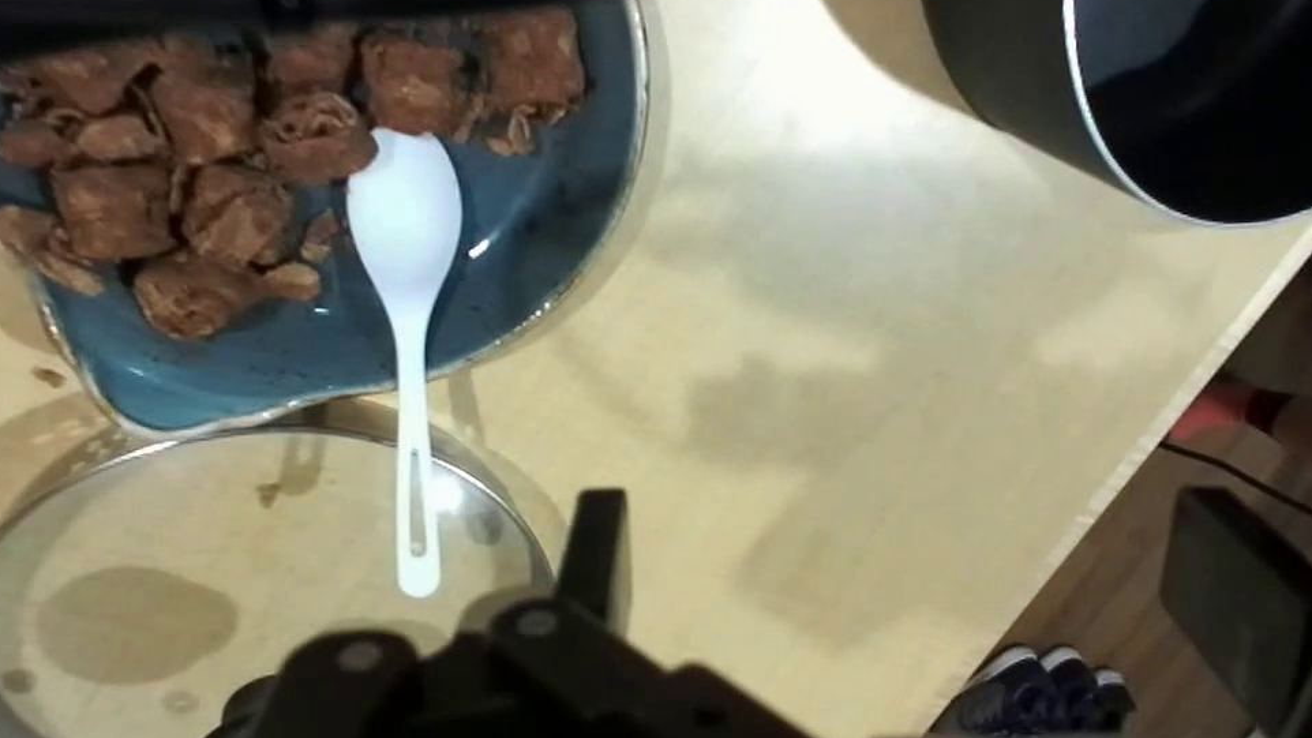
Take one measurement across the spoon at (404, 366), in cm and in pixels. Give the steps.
Physical size ~ 14.7 cm
Edges: (404, 134), (404, 592)
Size in the image = 592 - 134 = 458 px
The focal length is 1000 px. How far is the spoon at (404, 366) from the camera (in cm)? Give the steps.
Depth = focal length * physical size / size in the image = 1000 * 14.7 / 458 = 32.1 cm
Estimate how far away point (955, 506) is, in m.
0.496
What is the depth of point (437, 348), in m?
0.325
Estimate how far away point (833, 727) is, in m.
0.556
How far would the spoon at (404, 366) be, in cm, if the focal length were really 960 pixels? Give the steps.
Depth = focal length * physical size / size in the image = 960 * 14.7 / 458 = 30.8 cm
